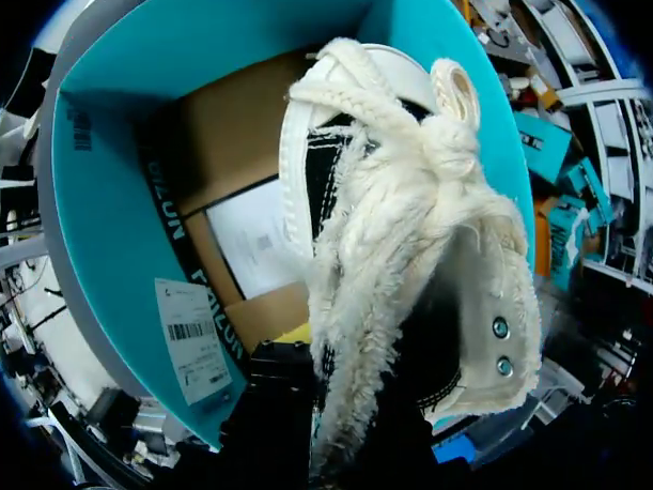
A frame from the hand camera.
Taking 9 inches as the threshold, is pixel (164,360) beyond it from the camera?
no
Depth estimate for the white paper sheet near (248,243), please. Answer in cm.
22.9 centimeters
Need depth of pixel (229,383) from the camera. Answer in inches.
7.8 inches
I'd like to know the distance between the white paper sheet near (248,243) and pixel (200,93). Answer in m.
0.184 meters
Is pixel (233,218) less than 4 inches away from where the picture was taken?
no
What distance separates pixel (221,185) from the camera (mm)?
213 millimeters
